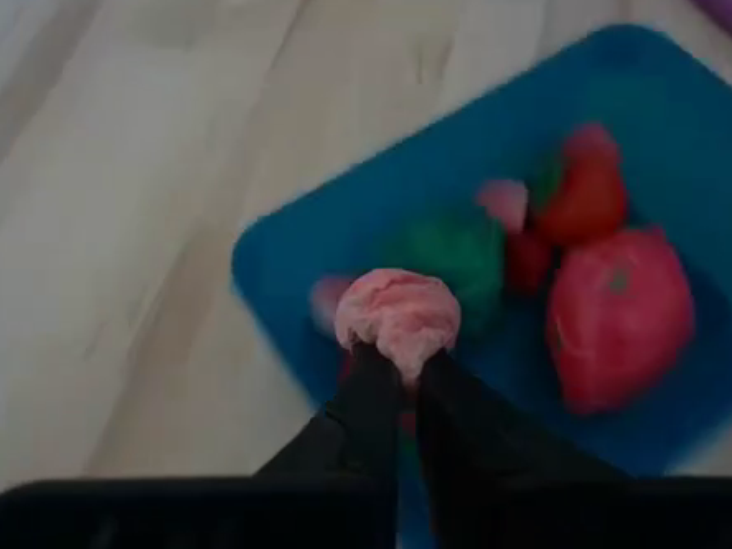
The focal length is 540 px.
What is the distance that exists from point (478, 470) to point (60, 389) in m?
0.206

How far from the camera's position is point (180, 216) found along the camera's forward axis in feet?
0.816

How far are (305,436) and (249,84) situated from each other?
0.840ft

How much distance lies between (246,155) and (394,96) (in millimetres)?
83

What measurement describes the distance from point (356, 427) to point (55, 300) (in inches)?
8.32

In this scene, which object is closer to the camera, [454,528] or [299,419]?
[454,528]

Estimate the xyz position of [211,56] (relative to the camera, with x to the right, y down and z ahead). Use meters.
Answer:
(-0.086, -0.121, 0.296)

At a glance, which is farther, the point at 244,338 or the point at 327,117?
the point at 327,117

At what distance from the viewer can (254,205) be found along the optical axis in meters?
0.251

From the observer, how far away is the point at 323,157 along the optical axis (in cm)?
26.3

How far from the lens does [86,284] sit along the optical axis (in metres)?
0.234

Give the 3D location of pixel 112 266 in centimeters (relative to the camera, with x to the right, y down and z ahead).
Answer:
(-11.4, -0.4, 23.8)

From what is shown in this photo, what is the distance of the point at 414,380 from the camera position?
0.302 feet

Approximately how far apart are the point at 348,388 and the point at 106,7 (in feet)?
1.091

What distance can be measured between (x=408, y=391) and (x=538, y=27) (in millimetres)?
277

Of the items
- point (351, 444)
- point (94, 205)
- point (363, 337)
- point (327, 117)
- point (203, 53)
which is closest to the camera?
point (351, 444)

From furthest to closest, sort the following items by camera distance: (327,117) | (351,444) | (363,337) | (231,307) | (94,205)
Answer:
(327,117)
(94,205)
(231,307)
(363,337)
(351,444)

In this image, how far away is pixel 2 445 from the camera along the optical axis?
0.205 m

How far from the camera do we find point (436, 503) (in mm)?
82

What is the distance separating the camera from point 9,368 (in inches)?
8.59

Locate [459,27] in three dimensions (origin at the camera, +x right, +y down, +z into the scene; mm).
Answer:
(52, -139, 303)

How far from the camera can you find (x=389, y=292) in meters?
0.114

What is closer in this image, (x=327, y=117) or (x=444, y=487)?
(x=444, y=487)
